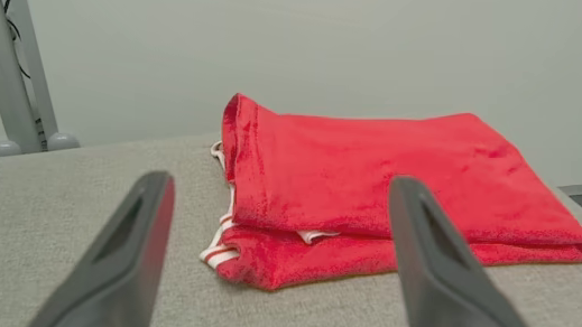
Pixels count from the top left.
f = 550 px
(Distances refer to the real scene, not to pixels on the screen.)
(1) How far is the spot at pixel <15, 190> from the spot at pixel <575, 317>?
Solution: 35.1 centimeters
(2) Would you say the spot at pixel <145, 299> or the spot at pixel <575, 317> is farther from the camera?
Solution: the spot at pixel <575, 317>
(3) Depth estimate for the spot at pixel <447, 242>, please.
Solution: 9.1 centimeters
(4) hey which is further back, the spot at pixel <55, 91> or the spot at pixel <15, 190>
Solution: the spot at pixel <55, 91>
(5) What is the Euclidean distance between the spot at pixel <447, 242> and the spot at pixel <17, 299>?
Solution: 25.0 centimeters
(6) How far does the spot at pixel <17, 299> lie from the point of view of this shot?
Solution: 27.2 centimeters
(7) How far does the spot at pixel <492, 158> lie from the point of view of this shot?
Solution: 37.3 centimeters
